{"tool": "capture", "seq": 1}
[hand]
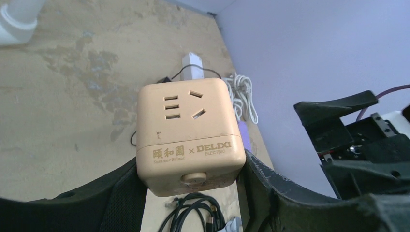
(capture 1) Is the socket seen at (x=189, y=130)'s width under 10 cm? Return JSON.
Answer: {"value": true}
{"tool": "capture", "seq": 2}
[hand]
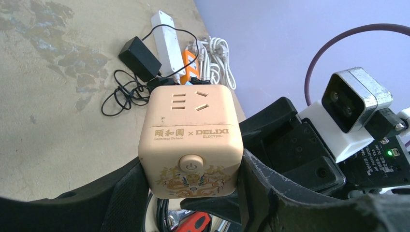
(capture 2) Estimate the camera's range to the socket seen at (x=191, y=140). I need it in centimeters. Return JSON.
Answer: {"value_cm": 10.5}
